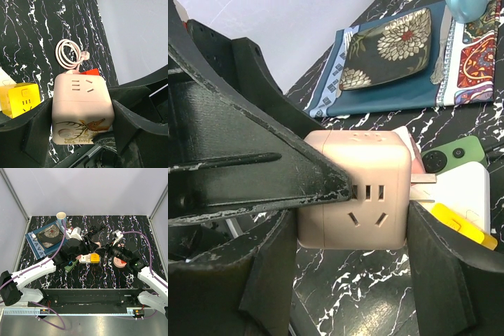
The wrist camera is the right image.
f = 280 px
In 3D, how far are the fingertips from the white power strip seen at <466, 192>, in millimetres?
227 mm.
